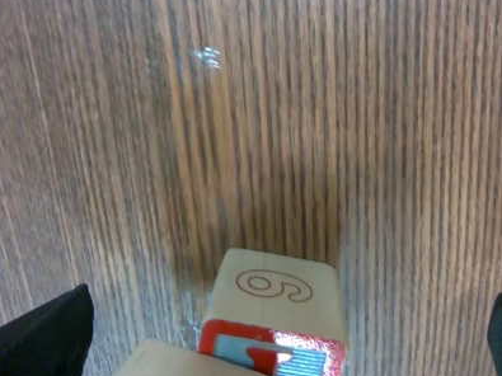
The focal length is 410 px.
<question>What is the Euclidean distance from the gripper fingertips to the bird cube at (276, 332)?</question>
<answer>about 16 mm</answer>
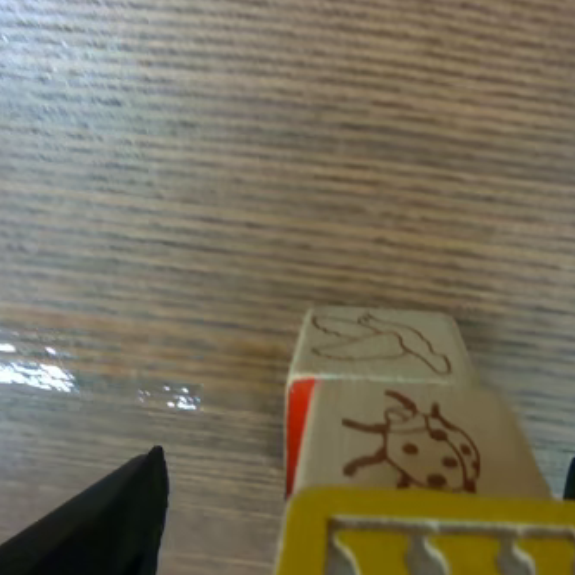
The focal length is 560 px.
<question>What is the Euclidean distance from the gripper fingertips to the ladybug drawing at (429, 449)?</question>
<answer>about 27 mm</answer>
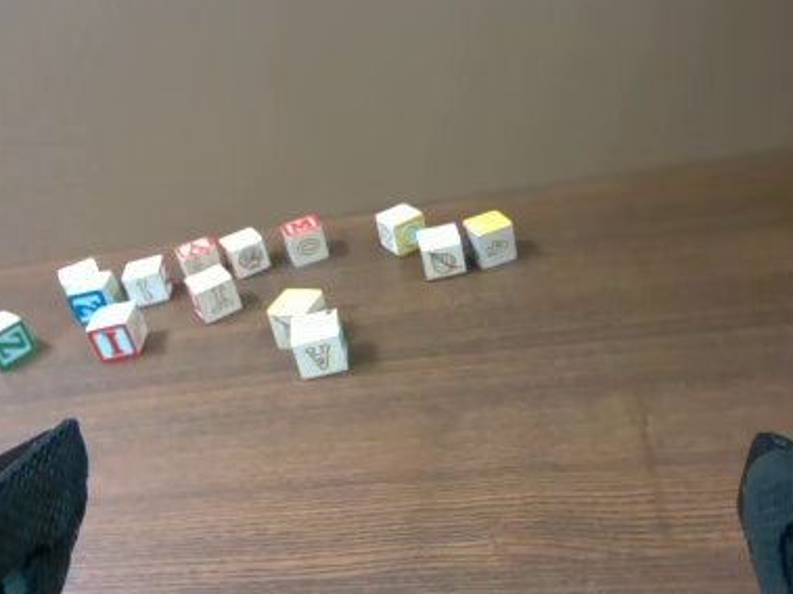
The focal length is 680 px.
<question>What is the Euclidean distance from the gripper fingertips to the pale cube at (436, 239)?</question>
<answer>about 416 mm</answer>
